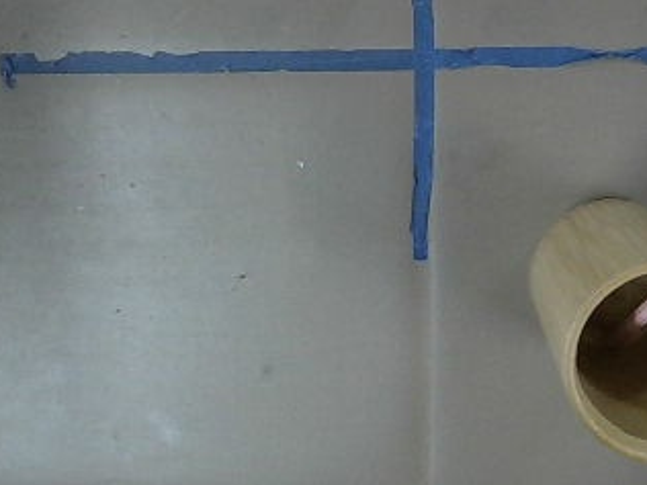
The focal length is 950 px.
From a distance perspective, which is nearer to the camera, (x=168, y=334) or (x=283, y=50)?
(x=283, y=50)

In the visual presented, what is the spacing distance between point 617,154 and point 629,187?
0.059 feet

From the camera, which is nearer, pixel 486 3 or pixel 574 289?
pixel 574 289

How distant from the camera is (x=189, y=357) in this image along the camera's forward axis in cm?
50.6

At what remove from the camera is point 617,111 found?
45.1cm

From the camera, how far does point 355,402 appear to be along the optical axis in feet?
1.65

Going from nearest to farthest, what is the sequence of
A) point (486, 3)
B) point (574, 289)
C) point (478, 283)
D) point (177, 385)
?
1. point (574, 289)
2. point (486, 3)
3. point (478, 283)
4. point (177, 385)

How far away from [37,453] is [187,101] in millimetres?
209

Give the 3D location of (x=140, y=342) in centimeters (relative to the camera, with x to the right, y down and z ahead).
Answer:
(-9.4, 5.2, 50.6)

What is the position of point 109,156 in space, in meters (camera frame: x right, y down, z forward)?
(-0.106, -0.043, 0.484)

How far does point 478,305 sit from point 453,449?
0.08 m

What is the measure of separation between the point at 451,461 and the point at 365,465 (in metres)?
0.05

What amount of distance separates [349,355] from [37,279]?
0.16 m

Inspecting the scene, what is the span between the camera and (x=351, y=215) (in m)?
0.48

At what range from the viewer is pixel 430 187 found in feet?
1.54

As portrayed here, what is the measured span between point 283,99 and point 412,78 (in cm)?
6.4

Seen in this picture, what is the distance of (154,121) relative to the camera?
47.7cm

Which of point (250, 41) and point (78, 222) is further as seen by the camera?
point (78, 222)

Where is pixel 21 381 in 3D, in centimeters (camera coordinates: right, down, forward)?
(-15.8, 7.3, 51.9)

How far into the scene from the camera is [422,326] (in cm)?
48.8

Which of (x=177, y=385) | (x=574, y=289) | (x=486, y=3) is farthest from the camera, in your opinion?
(x=177, y=385)

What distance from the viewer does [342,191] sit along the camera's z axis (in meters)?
0.47

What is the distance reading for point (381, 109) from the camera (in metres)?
0.46
